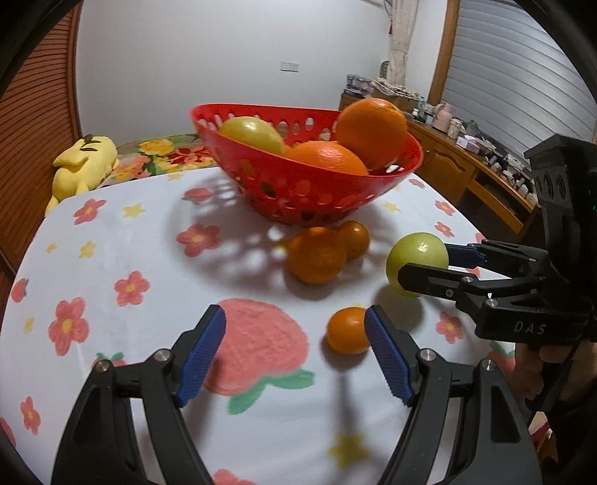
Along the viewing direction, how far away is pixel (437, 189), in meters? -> About 1.281 m.
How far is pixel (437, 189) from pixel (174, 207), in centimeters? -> About 154.0 cm.
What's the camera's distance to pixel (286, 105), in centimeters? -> About 188.4 cm.
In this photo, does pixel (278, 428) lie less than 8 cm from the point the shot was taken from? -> No.
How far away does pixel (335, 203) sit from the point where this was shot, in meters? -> About 0.182 m.
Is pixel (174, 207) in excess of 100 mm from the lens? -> Yes.
